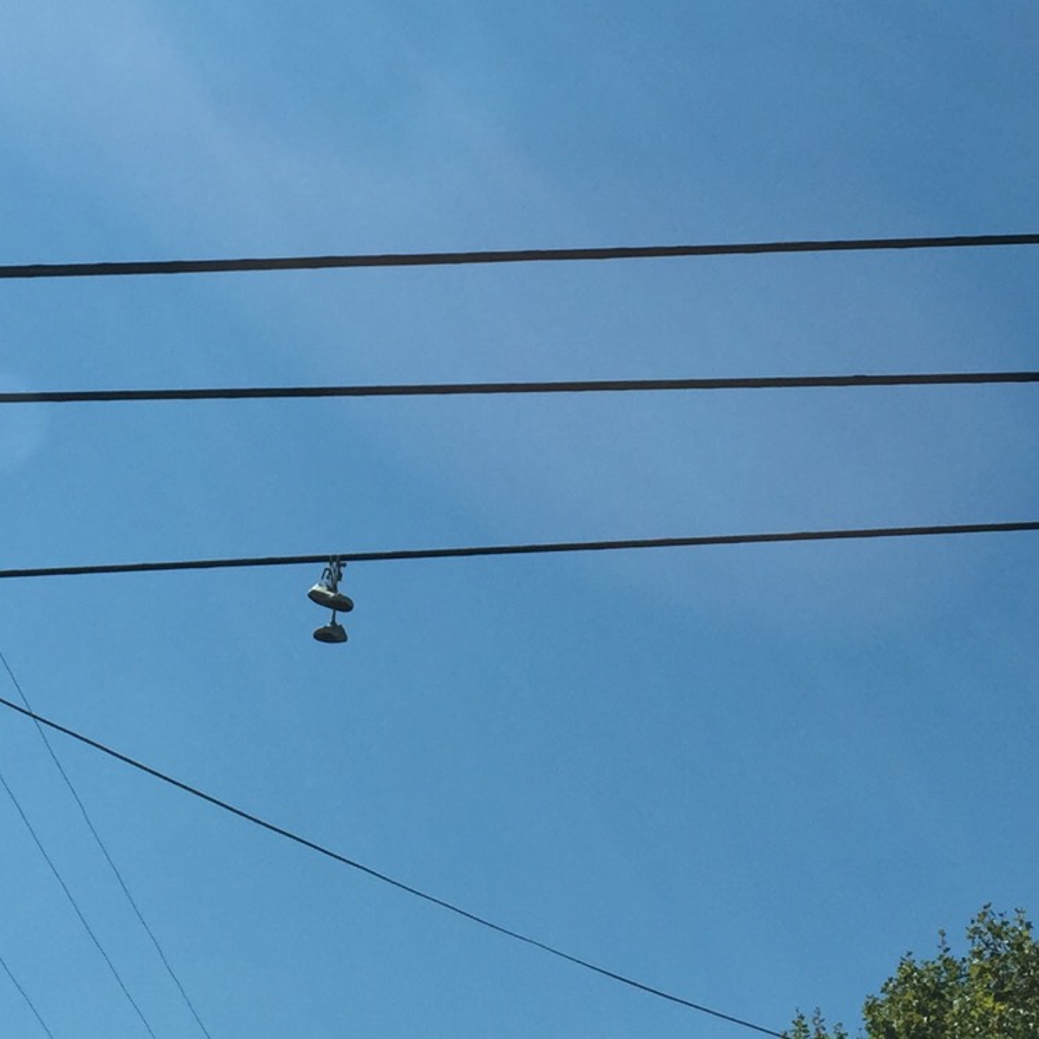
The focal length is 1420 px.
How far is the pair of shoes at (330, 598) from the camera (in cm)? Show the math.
Opposite edges: (308, 591), (353, 608)
True size: about 37.5 cm
Size in pixels = sqrt((353 - 308)^2 + (608 - 591)^2) = 48 px
Depth = focal length * true size / size in pixels = 1420 * 37.5 / 48 = 1109.4 cm
